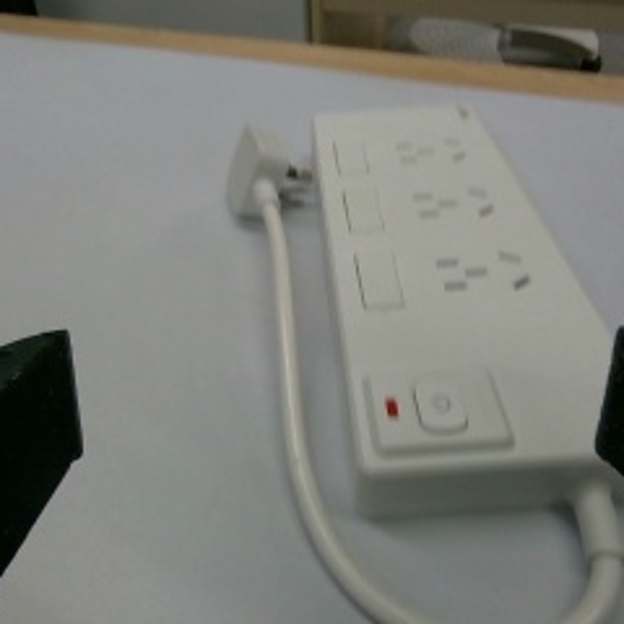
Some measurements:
Query: How wide is the white power strip, so I know how far to open the claw, in mm?
Result: 85
Query: How far is the white power strip at (x=474, y=334) to the plug at (x=258, y=162), in mm?
Result: 126
